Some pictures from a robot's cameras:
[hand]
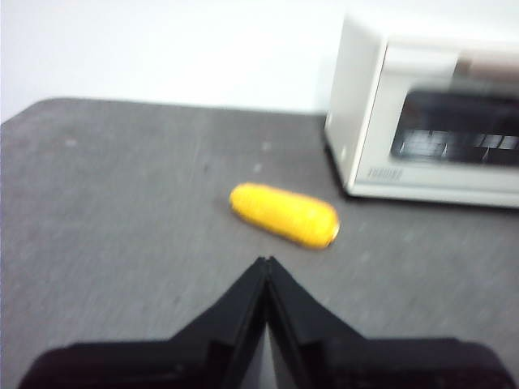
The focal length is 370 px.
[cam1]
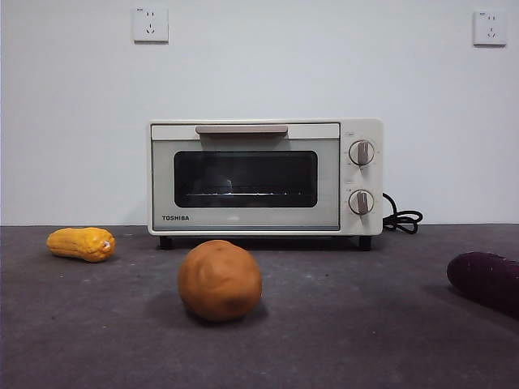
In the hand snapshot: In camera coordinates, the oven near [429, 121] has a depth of forty-one centimetres.
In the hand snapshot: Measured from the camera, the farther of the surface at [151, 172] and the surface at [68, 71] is the surface at [68, 71].
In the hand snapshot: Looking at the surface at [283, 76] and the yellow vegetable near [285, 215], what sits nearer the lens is the yellow vegetable near [285, 215].
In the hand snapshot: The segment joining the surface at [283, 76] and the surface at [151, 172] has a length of thirty-six centimetres.
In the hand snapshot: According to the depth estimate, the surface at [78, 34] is sixty-seven centimetres from the camera.
